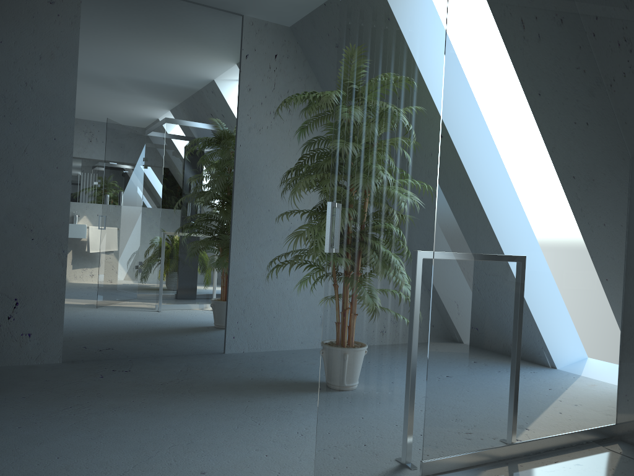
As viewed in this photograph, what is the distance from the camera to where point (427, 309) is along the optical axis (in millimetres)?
1524

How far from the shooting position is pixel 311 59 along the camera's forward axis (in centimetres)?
426

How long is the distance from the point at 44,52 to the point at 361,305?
2.91m

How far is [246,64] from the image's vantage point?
160 inches

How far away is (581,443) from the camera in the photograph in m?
1.35

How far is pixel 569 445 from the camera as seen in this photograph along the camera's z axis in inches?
53.6

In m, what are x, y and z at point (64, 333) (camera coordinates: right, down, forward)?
(-1.63, 0.62, 3.54)

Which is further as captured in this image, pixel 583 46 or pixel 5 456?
pixel 5 456

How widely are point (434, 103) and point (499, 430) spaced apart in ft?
2.93

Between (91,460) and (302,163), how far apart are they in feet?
6.70

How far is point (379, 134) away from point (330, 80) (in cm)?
279

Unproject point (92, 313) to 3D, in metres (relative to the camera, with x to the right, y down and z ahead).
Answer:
(-1.48, 0.50, 3.62)

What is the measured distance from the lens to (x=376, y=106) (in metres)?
1.60

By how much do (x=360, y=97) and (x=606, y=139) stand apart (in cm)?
67

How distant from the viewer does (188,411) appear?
8.91 feet

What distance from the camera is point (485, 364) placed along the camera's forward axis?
145 cm

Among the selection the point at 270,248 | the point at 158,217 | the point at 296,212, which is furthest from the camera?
the point at 270,248

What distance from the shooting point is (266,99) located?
4.16 m

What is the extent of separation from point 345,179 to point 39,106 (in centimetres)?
262

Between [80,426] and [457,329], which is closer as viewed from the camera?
[457,329]

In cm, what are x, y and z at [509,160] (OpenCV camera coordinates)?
(50, -20, 144)

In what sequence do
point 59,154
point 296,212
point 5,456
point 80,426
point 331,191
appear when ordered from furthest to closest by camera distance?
point 59,154, point 296,212, point 80,426, point 5,456, point 331,191

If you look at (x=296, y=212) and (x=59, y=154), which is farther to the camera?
(x=59, y=154)
